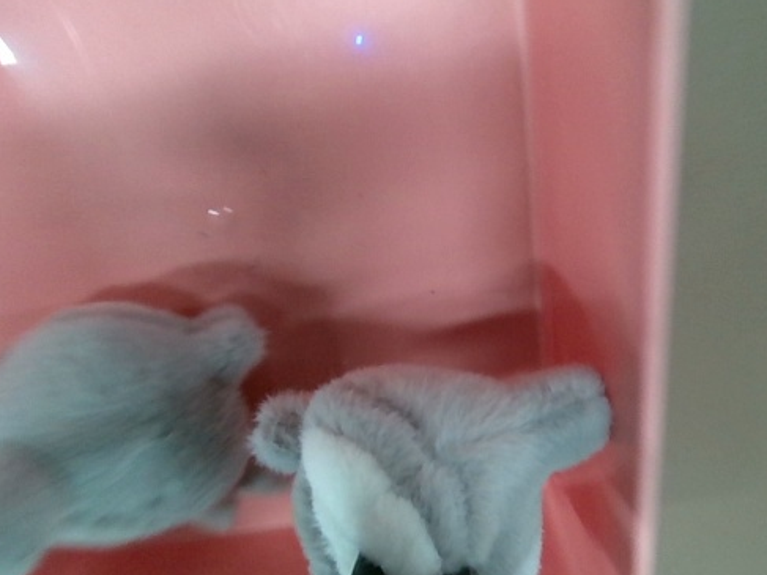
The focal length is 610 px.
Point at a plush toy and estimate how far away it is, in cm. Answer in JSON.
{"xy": [424, 467], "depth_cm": 14.9}
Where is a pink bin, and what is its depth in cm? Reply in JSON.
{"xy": [410, 156], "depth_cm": 20.6}
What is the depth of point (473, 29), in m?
0.189
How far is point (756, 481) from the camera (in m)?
0.293
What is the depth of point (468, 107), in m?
0.200
